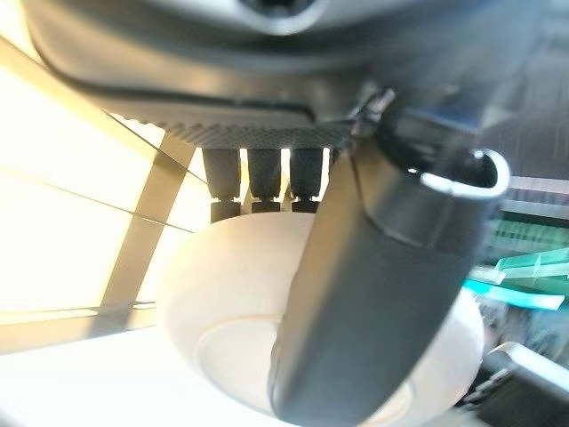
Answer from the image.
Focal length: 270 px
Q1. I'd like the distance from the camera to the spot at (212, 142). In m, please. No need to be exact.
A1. 0.08

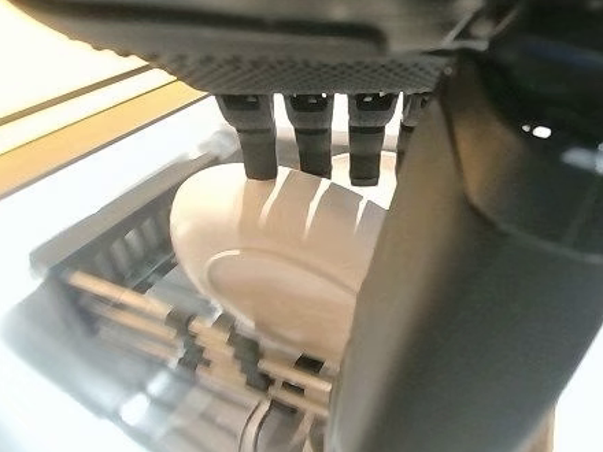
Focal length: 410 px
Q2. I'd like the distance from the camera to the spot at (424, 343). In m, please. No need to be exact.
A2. 0.07

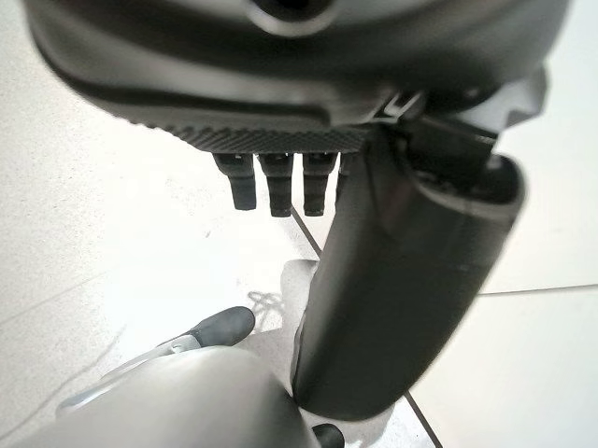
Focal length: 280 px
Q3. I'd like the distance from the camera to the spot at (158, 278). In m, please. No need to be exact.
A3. 0.60

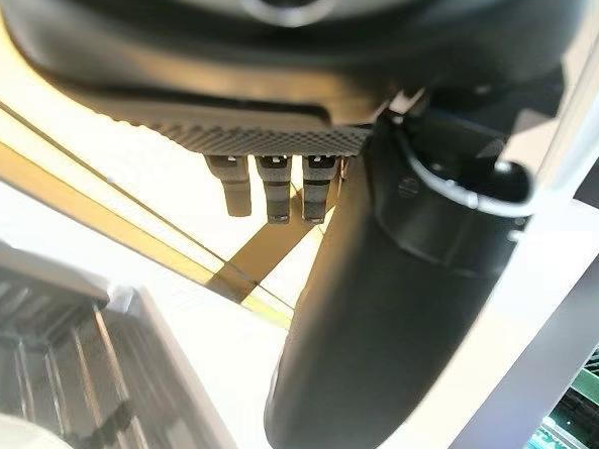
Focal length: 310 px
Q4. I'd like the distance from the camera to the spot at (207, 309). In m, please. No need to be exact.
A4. 0.58

